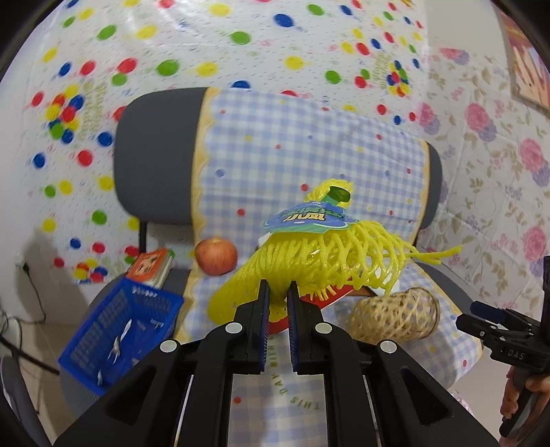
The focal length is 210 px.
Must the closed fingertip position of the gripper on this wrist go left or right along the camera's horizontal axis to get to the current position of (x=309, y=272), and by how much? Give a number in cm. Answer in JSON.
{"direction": "right", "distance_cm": 1.9}

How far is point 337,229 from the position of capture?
13.1 centimetres

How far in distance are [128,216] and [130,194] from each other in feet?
0.53

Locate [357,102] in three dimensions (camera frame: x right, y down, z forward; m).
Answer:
(0.245, -0.401, 0.523)

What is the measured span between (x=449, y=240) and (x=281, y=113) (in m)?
0.73

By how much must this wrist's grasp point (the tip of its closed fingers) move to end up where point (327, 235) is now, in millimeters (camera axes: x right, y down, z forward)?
(32, -34, 1)

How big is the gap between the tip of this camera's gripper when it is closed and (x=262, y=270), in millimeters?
15

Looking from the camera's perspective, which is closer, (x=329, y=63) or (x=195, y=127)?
(x=195, y=127)

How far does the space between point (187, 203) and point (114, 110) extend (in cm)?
30.6

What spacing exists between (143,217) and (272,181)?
0.871ft

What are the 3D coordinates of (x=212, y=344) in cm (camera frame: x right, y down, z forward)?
(-2.3, 4.0, 6.7)

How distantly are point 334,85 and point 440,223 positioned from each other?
0.62 meters

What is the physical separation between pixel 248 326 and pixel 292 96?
0.42m

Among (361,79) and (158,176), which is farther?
(361,79)

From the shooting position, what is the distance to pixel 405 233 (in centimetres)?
51.5

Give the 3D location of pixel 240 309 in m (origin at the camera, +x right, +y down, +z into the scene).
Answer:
(-0.017, 0.036, 0.095)

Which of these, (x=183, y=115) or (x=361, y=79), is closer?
(x=183, y=115)

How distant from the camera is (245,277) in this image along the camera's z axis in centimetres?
13.7

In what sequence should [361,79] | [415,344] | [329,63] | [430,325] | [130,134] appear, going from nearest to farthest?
[430,325] → [415,344] → [130,134] → [329,63] → [361,79]

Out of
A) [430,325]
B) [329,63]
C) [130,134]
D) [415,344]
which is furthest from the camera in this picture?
[329,63]

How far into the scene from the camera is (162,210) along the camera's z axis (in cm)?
36.4

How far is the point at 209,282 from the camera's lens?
0.37 m

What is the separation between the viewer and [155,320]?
26.1 cm

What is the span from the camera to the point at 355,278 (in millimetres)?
123

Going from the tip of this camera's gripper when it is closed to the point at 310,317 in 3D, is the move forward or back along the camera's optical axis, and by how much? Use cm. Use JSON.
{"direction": "back", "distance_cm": 4.1}

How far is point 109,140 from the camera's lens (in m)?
0.34

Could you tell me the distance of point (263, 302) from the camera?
0.10 meters
